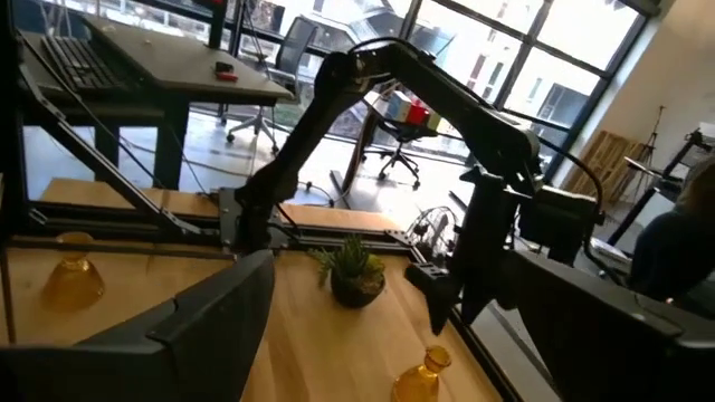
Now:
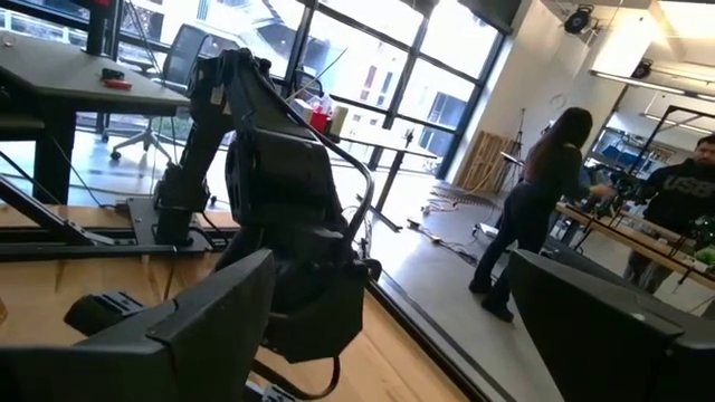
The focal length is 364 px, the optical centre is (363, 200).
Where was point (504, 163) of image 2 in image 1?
[627, 170]
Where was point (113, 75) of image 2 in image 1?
[224, 68]
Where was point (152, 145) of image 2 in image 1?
[261, 130]
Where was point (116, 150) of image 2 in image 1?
[231, 133]
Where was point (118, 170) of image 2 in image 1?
[232, 151]
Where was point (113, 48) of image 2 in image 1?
[236, 41]
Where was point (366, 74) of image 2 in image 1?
[474, 64]
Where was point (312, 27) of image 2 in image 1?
[420, 15]
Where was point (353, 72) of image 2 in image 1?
[460, 61]
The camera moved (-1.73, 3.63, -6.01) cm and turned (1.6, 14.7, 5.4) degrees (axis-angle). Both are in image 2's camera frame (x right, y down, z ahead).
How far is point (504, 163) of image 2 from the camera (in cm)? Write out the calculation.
In image 1: (627, 170)
Lens distortion: small
With the camera's turn undone = (627, 170) rotated by (-1.6, -14.7, -5.4) degrees = (501, 166)
Parallax in x = 501 - 504 = -3 px, too small to triangulate
Depth by eye ~ 604.5 cm
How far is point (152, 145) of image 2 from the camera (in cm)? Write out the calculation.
In image 1: (261, 130)
Lens distortion: small
With the camera's turn undone = (261, 130) rotated by (-1.6, -14.7, -5.4) degrees = (144, 149)
Parallax in x = 144 - 152 = -8 px, too small to triangulate
Depth by eye ~ 326.8 cm
